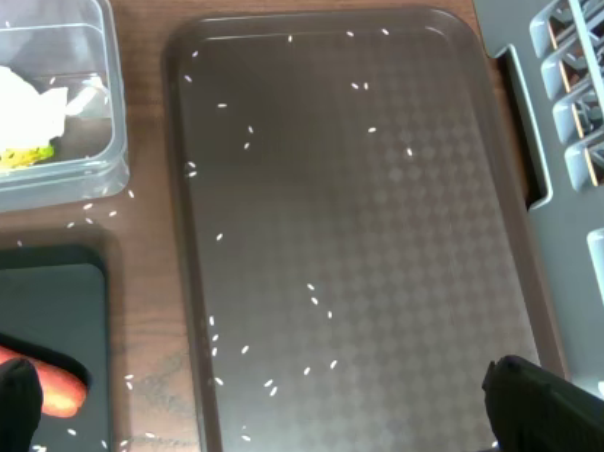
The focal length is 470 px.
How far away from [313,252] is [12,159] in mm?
252

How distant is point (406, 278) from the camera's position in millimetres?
408

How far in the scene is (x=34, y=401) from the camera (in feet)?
0.299

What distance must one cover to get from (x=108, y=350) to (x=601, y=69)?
18.84 inches

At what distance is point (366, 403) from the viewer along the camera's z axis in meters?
0.379

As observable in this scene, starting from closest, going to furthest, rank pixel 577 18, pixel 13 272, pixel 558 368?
pixel 13 272, pixel 577 18, pixel 558 368

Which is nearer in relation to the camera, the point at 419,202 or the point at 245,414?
the point at 245,414

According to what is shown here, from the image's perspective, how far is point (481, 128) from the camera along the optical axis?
1.484ft

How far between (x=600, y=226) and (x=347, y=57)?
0.828ft

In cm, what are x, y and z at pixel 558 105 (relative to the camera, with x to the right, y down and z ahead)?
(21.2, -10.1, 40.6)

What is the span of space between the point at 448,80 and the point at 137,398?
1.283 feet

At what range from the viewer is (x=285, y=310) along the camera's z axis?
382mm

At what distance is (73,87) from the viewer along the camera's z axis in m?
0.378

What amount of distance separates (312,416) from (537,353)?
20.1 cm

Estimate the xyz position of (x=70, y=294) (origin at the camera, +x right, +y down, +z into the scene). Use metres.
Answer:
(-0.178, 0.053, 0.351)

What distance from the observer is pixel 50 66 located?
0.367 m

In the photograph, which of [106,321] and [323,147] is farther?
[323,147]

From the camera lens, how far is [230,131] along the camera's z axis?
40.4 centimetres

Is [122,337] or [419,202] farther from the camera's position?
[419,202]

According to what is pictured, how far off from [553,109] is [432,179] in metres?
0.112

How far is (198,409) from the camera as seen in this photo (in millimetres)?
353

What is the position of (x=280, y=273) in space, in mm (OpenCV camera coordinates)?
(-19, 39, 387)

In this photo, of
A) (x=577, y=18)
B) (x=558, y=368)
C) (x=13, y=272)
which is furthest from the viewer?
(x=558, y=368)
